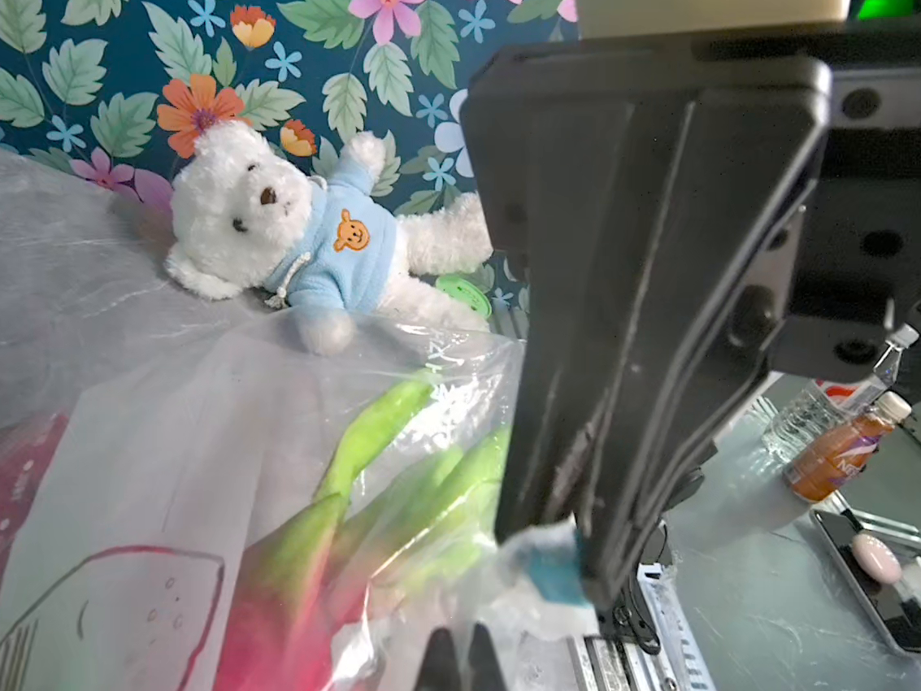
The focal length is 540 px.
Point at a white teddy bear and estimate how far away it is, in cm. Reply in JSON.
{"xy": [275, 230], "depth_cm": 46.2}
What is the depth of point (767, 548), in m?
0.630
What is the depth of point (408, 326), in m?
0.533
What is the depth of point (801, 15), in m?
0.101
